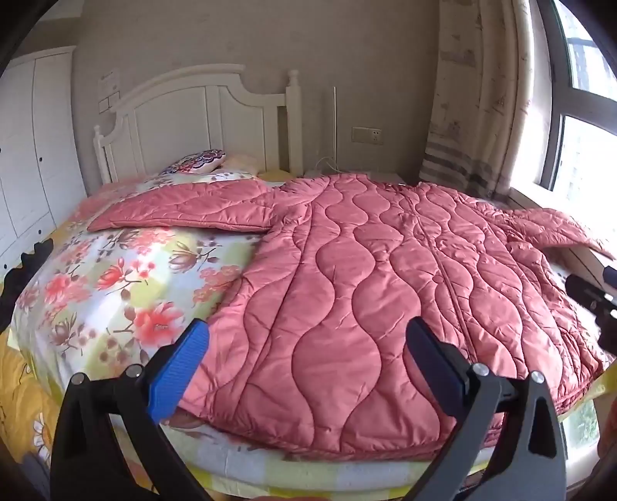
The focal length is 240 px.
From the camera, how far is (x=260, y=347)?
0.211 meters

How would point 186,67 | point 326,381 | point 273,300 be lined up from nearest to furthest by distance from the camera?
point 326,381, point 273,300, point 186,67

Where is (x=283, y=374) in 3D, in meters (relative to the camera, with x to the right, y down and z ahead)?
(-0.020, 0.104, 0.186)

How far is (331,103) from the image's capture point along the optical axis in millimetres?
1117

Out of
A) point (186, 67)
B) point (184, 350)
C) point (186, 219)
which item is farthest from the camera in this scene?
point (186, 67)

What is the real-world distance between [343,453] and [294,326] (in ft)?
0.433

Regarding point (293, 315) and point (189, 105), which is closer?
point (293, 315)

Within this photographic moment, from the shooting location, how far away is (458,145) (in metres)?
0.846

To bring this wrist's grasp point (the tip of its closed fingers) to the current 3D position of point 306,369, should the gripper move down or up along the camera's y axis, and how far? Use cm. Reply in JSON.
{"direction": "down", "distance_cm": 6.6}

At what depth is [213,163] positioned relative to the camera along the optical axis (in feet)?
3.432

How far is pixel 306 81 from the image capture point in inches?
41.26

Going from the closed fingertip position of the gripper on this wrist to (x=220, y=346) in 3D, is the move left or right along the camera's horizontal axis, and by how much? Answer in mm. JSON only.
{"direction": "left", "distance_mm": 84}

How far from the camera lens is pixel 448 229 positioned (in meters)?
0.398

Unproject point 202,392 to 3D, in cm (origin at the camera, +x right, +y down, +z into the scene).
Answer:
(-9.4, 12.4, 17.1)

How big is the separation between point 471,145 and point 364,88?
0.667 meters

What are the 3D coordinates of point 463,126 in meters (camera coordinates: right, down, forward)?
(0.707, -0.579, 0.785)

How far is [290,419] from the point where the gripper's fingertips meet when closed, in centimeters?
9.9

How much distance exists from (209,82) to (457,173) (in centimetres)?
140.8

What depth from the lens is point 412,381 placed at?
17.3cm

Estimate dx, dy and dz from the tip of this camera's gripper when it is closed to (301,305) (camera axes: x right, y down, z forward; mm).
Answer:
(-5, 21, 124)

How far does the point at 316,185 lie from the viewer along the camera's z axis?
0.549 m

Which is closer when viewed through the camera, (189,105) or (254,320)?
(254,320)

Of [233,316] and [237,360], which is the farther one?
[233,316]

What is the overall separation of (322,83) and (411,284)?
123.9 cm

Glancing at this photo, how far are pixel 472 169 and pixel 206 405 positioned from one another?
3.544 feet

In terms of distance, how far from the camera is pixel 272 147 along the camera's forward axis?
125.0 centimetres

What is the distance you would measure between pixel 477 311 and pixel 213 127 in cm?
147.0
